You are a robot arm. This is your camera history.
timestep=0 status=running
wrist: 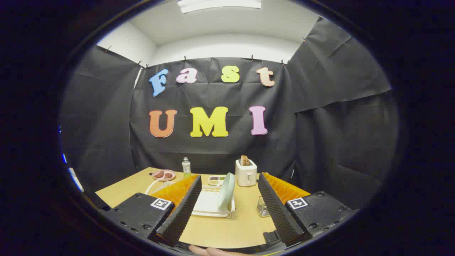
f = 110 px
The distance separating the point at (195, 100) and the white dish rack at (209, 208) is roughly 98.7 cm.
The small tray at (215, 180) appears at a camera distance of 75.8 cm.
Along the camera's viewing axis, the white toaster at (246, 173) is 67.4 cm out.
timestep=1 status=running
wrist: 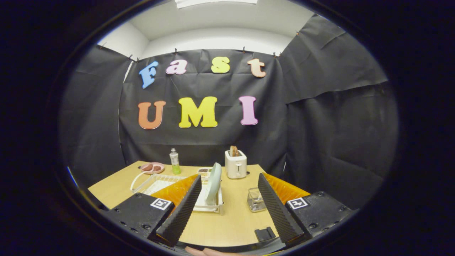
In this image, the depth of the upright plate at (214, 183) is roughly 35.4 cm.
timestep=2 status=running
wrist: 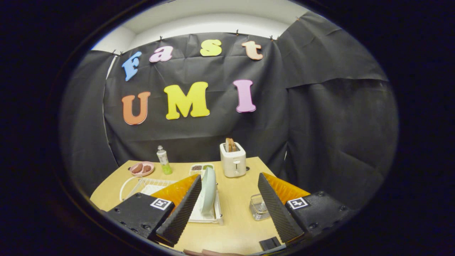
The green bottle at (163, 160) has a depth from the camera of 58.6 cm.
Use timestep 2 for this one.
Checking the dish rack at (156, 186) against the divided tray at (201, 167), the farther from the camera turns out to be the divided tray.
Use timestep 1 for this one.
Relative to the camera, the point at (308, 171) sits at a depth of 66.3 cm.
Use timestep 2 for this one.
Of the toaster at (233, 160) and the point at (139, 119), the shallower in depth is the toaster at (233, 160).
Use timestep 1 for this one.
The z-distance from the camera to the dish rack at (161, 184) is 48.8 cm.
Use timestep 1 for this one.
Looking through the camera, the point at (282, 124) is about 105.6 cm away.
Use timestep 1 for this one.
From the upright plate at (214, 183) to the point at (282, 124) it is 94.7 cm.
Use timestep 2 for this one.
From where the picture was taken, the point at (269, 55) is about 81.8 cm away.
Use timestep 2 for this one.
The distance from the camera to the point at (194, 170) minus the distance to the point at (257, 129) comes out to -28.6 cm.
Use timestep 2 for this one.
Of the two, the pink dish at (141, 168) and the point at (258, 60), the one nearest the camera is the pink dish at (141, 168).
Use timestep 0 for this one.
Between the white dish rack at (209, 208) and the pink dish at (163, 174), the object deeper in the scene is the pink dish.
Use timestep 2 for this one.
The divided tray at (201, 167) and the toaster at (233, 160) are 27.3 cm apart.
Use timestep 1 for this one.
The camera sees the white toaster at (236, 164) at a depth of 66.7 cm.
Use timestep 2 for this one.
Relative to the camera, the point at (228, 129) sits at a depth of 89.4 cm.
